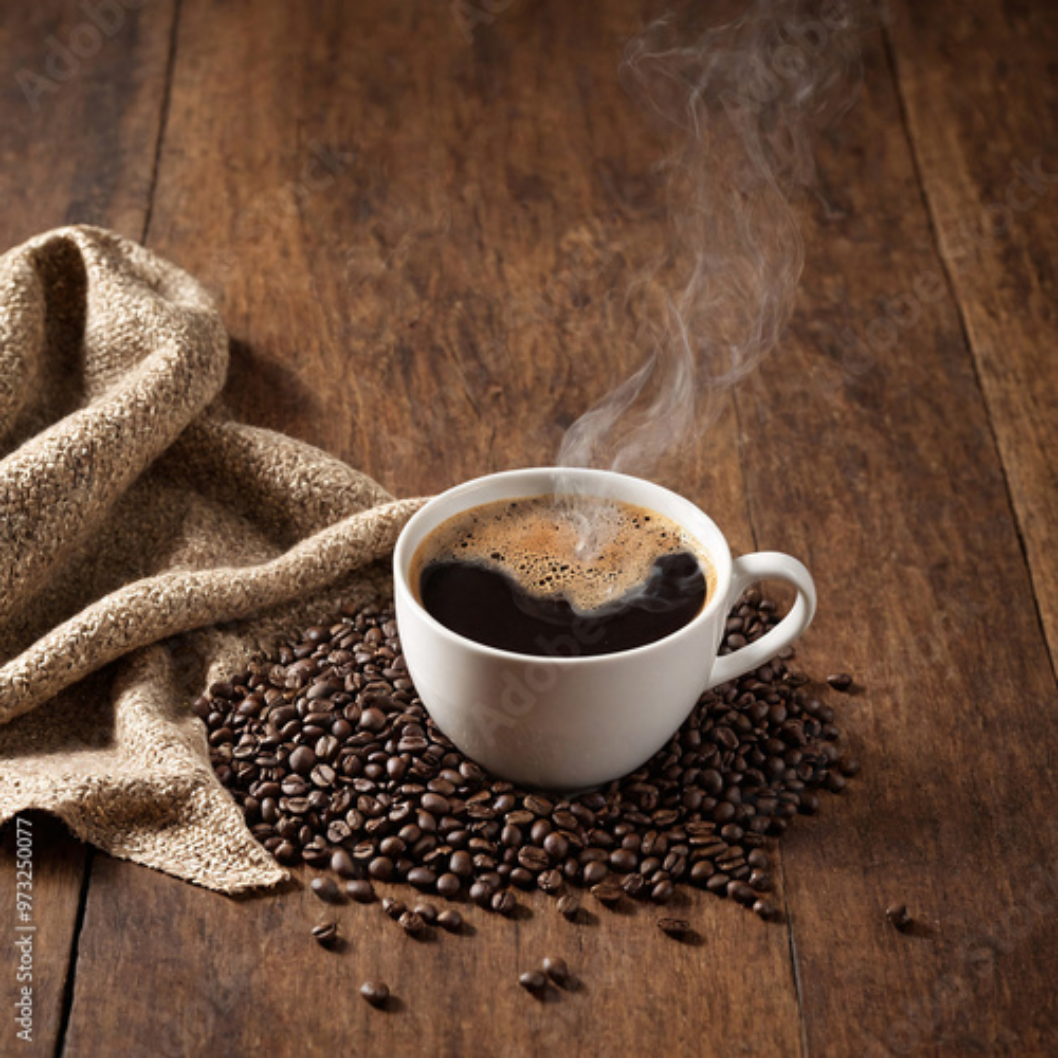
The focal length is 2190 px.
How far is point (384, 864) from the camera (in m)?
0.60
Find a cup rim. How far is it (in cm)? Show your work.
Pixel: (580, 475)
Endpoints: (394, 555), (728, 572)
Apparent size = √((728 − 394)² + (572 − 555)²) = 334 px
Physical size ≈ 9.5 cm
Depth = focal length × physical size / apparent size = 2190 × 9.5 / 334 = 62.3 cm
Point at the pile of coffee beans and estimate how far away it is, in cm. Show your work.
Pixel: (487, 832)
Endpoints: (214, 762), (836, 788)
Apparent size = √((836 − 214)² + (788 − 762)²) = 623 px
Physical size ≈ 17.6 cm
Depth = focal length × physical size / apparent size = 2190 × 17.6 / 623 = 61.9 cm
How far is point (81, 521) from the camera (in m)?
0.69
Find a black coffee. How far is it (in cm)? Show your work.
Pixel: (561, 576)
Endpoints: (411, 572), (707, 580)
Apparent size = √((707 − 411)² + (580 − 572)²) = 296 px
Physical size ≈ 8.4 cm
Depth = focal length × physical size / apparent size = 2190 × 8.4 / 296 = 62.1 cm
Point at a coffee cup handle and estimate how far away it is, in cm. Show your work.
Pixel: (781, 629)
Endpoints: (726, 682), (788, 555)
Apparent size = √((788 − 726)² + (682 − 555)²) = 141 px
Physical size ≈ 4.0 cm
Depth = focal length × physical size / apparent size = 2190 × 4.0 / 141 = 62.1 cm
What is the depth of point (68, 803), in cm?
60.0
